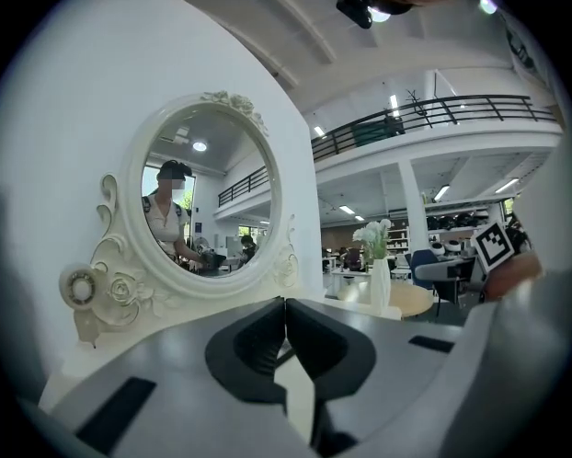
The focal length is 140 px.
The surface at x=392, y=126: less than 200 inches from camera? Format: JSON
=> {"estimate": true}
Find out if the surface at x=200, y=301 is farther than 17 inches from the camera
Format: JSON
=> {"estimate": false}
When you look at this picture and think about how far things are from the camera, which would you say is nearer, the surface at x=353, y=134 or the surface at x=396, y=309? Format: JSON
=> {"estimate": "surface at x=396, y=309"}
